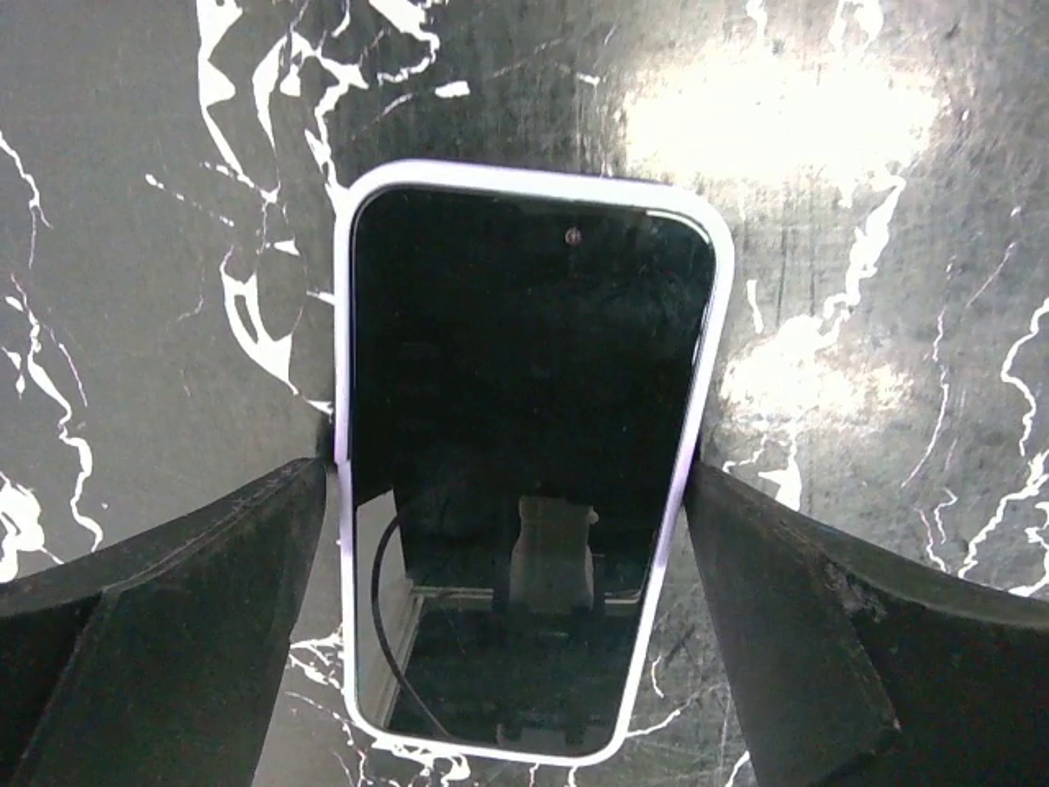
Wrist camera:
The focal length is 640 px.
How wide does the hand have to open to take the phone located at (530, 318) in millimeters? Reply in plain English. 77 millimetres, roughly.
